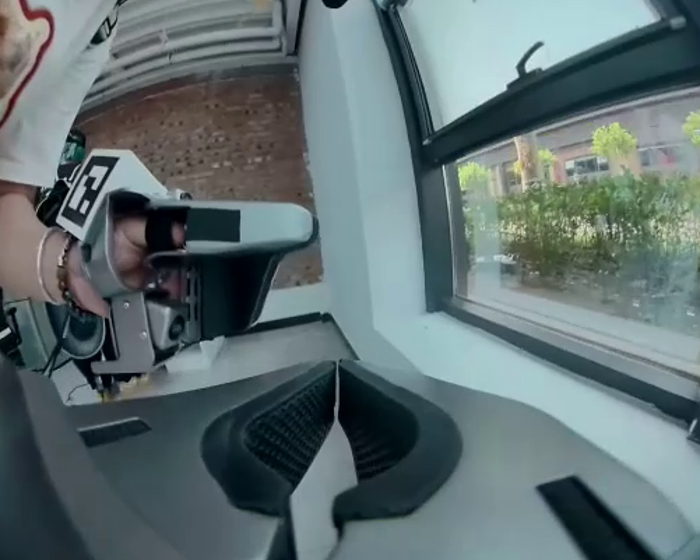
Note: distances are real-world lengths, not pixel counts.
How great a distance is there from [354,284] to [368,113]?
77.4cm

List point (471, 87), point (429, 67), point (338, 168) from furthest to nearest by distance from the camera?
point (338, 168) → point (429, 67) → point (471, 87)

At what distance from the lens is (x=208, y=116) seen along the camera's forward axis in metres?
1.353

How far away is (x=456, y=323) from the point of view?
77.9 cm

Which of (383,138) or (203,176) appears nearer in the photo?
(383,138)

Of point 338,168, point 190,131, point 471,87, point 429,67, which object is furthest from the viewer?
point 190,131

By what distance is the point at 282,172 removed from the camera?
1.683 metres

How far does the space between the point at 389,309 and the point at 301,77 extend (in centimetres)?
216.3

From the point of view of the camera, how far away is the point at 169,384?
105.2cm

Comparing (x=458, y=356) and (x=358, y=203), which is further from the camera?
(x=358, y=203)

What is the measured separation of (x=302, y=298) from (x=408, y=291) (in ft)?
4.137

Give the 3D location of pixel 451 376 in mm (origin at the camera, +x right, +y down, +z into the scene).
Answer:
(268, 258, 513)

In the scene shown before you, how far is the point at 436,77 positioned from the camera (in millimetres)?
582

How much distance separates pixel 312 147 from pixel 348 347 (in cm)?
157.1

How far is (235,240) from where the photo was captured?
120mm

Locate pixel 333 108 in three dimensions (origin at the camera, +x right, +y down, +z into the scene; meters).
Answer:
(-0.075, -0.836, 0.833)

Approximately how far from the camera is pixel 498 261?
671mm

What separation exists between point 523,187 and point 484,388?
0.576 metres

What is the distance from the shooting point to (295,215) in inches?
5.17

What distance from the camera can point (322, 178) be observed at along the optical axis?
4.428 feet

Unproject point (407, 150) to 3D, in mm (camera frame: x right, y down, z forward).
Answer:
(246, -538, 771)

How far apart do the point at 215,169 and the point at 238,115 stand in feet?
1.854

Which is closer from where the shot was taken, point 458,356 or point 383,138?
point 458,356
